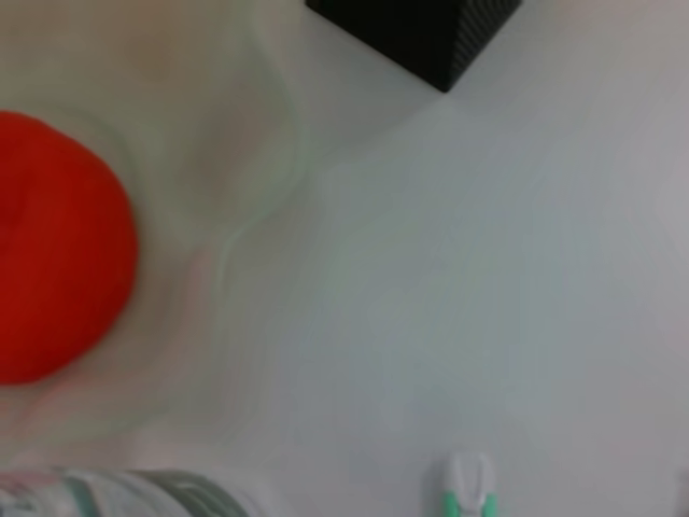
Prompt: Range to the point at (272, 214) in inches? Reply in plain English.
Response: Approximately 9.5 inches.

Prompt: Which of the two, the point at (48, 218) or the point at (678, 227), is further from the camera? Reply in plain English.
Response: The point at (678, 227), I'd say.

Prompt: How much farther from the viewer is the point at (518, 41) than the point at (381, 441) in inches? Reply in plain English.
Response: Around 1.7 inches, I think.

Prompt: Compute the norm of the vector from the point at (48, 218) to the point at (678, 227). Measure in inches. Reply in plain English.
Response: Approximately 8.2 inches.

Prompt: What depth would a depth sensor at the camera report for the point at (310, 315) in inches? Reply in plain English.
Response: It's about 9.0 inches away.

